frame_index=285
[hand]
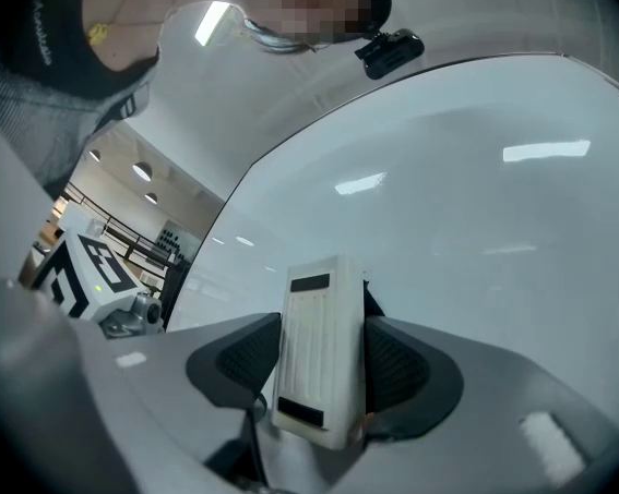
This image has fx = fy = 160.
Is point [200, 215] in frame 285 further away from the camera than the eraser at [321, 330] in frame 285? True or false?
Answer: true
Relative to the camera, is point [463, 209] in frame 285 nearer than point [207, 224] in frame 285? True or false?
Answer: true
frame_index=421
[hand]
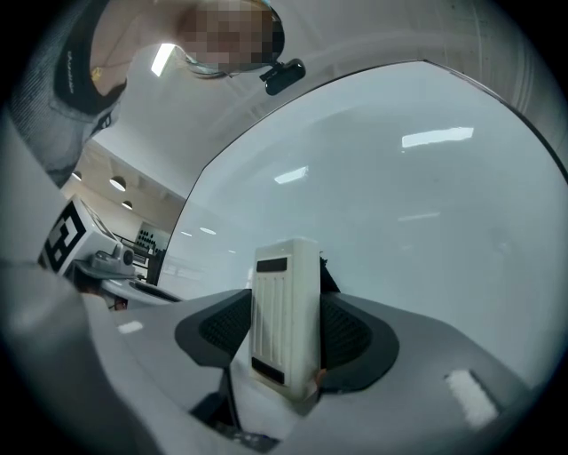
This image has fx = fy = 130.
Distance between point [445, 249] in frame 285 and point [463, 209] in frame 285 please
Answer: approximately 1.6 in
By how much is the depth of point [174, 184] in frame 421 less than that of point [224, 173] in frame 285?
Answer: 15.5 in
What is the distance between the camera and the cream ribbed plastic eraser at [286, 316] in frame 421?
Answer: approximately 3.1 in
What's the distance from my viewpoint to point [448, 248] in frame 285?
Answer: approximately 4.1 in
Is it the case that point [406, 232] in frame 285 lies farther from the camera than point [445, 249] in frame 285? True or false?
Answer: true
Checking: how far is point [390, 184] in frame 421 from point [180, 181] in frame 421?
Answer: approximately 128.3 in
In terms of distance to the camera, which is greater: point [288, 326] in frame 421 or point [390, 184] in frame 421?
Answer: point [390, 184] in frame 421
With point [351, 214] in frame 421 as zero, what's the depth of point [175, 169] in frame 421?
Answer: approximately 80.3 in
